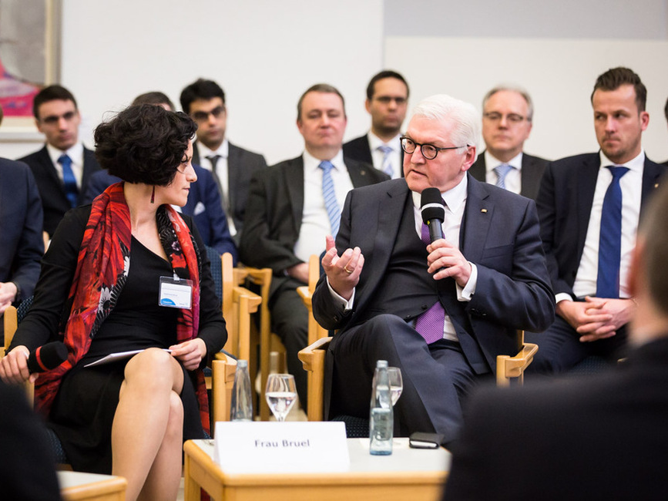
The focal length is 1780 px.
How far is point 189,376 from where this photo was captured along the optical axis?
234 inches

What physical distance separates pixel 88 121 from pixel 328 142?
2678 mm

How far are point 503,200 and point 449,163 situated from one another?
0.90ft

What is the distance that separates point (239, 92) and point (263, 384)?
366 centimetres

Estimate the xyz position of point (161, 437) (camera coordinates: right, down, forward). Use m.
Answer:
(-0.51, 0.55, 5.25)

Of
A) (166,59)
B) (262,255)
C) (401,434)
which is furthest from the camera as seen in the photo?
(166,59)

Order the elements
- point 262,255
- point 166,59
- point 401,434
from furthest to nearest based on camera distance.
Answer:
point 166,59, point 262,255, point 401,434

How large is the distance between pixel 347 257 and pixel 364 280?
0.58m

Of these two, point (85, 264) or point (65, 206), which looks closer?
point (85, 264)

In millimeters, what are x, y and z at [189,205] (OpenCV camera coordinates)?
(-721, -226, 8898)

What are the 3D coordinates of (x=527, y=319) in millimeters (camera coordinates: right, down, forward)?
(664, 237, 6098)

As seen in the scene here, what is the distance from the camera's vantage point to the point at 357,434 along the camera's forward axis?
5707 mm

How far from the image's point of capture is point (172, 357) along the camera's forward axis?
564cm

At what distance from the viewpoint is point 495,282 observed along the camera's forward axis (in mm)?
5953

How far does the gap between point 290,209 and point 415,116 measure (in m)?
2.82

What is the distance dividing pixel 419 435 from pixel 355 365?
43.0 inches

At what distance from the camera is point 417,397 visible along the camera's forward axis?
17.5 feet

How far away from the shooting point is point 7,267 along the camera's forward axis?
762 cm

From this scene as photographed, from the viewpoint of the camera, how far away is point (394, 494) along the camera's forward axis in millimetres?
4113

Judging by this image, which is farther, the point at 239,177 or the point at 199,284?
the point at 239,177

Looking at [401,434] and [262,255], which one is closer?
[401,434]

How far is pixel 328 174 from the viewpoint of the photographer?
9555 mm

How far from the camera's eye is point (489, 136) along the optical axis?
31.5 feet
